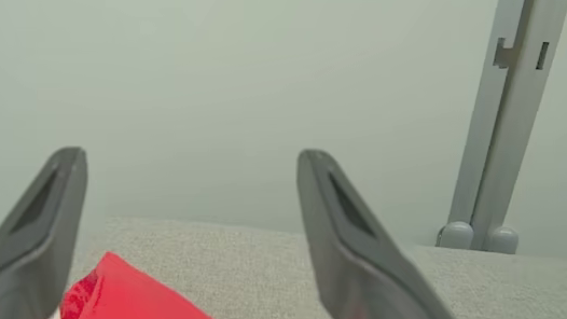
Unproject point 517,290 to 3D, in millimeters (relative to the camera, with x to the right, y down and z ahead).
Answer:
(176, 100, 447)

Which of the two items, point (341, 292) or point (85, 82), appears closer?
point (341, 292)

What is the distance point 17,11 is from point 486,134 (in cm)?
64.4

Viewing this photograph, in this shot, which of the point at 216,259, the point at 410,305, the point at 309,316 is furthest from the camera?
the point at 216,259

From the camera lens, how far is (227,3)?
2.166ft

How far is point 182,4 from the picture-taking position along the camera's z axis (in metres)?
0.658

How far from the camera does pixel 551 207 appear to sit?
2.595 ft

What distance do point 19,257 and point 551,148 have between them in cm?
78.3

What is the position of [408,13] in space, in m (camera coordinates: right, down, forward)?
(0.149, -0.180, 0.676)

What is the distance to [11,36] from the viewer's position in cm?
66.1

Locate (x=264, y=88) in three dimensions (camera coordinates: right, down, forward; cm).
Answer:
(-2.5, -9.5, 70.6)

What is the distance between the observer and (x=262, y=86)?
0.705 m

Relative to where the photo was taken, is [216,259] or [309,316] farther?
[216,259]

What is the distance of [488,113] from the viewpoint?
0.734 meters

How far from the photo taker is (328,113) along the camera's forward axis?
72.4cm

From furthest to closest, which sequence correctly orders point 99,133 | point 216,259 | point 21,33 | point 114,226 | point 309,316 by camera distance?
point 99,133 > point 21,33 > point 114,226 > point 216,259 > point 309,316

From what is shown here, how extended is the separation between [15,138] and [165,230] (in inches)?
14.94

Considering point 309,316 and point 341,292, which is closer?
point 341,292

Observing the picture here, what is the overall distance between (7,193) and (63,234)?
0.779 metres

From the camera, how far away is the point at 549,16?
0.687 metres

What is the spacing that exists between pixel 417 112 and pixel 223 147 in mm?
258

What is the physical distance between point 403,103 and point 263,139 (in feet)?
0.610

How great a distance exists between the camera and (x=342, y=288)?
0.276 ft
